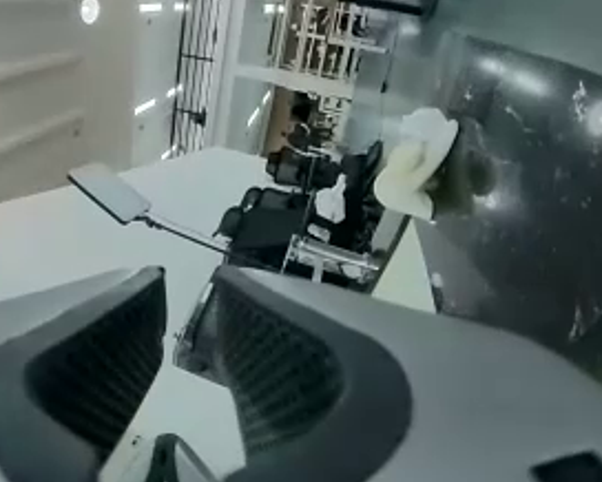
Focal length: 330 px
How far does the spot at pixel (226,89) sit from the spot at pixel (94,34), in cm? Around 285.6 centimeters, point to point.
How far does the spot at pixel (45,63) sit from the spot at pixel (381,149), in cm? Around 567.5 centimeters, point to point.
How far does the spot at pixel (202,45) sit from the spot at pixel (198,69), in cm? Around 49.7 centimeters, point to point.
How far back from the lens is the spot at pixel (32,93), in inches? Maybe 165.8 inches.
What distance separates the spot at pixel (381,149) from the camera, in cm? Around 333.4 centimeters.
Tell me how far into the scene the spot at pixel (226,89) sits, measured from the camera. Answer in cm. Looks like 545.1 centimeters.
